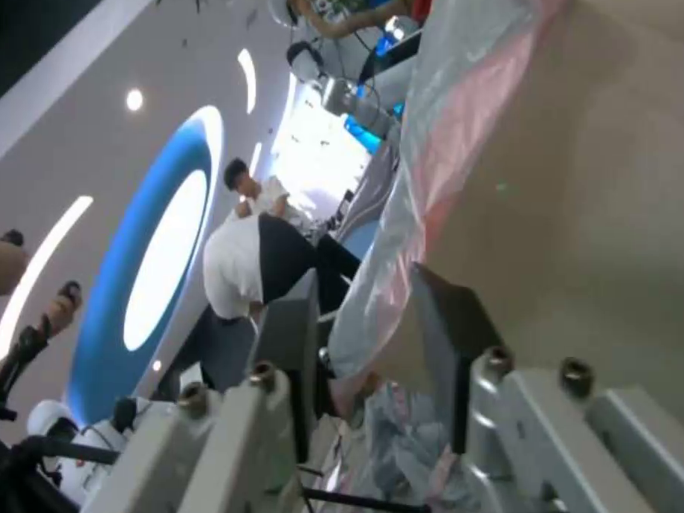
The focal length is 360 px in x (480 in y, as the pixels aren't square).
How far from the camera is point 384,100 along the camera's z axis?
1693 mm

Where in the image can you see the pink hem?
(398, 302)

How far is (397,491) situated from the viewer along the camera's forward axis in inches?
43.84

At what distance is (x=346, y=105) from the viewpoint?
1796mm

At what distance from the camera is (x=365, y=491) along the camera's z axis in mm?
1146

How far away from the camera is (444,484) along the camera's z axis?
82.5 centimetres
